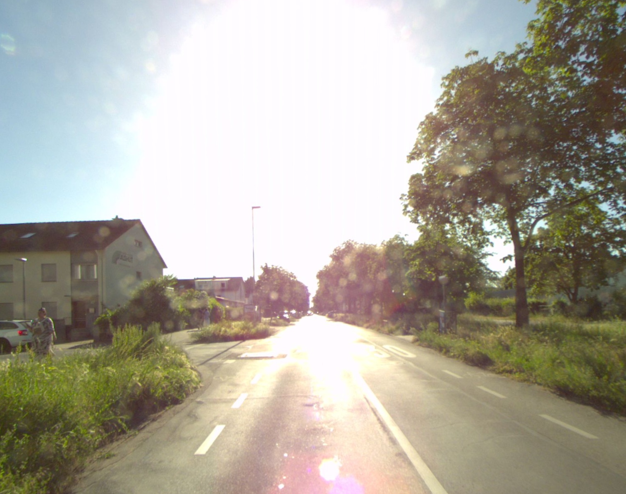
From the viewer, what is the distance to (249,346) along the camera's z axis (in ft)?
55.2

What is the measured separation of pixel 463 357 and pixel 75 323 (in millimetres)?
26986

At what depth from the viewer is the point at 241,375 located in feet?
30.4

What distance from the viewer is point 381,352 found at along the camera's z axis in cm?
1341

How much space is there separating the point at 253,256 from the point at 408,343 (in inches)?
462

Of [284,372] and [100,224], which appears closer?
[284,372]

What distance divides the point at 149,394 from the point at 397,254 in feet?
87.1

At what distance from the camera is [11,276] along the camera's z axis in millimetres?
27070

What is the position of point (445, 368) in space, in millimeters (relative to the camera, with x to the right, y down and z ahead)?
(3600, 3309, 9880)

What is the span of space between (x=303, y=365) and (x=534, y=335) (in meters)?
7.47

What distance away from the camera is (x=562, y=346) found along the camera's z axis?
10114 mm

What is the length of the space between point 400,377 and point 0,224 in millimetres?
37838

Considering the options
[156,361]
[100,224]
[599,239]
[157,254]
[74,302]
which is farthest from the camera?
[157,254]

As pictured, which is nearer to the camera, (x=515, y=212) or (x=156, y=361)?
(x=156, y=361)

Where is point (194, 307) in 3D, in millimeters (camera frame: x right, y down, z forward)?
(-9527, 4896, 29770)

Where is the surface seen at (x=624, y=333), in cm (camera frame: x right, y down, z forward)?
(944, 263, 1122)

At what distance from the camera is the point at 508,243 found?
16605 millimetres

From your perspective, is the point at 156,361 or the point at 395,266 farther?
the point at 395,266

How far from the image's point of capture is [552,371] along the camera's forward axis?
24.9 ft

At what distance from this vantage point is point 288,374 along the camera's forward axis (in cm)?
907

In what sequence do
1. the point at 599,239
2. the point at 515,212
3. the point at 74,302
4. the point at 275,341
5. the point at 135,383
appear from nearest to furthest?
the point at 135,383 → the point at 515,212 → the point at 275,341 → the point at 599,239 → the point at 74,302

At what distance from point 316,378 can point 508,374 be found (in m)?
4.31

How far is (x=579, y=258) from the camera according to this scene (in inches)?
869
